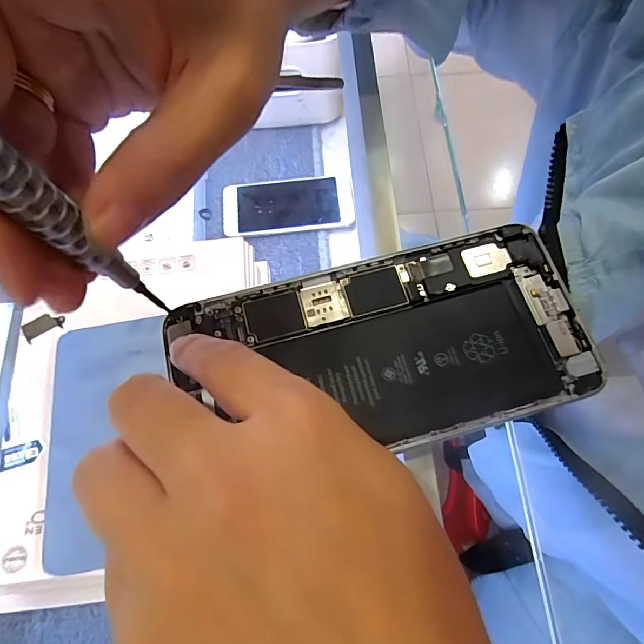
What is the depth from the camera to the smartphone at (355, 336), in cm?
16.6
